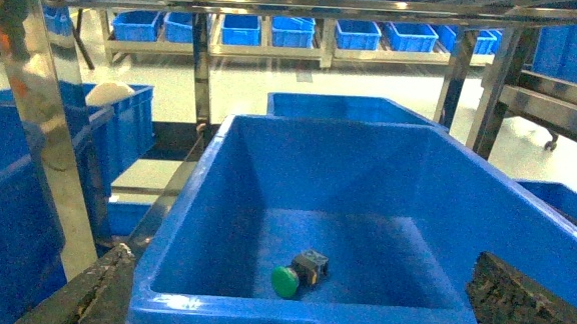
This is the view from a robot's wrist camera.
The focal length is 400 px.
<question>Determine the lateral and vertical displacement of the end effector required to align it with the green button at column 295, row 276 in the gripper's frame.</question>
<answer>Right: 24 mm, then down: 284 mm.</answer>
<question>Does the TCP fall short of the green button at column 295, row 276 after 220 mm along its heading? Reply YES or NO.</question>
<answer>YES.</answer>
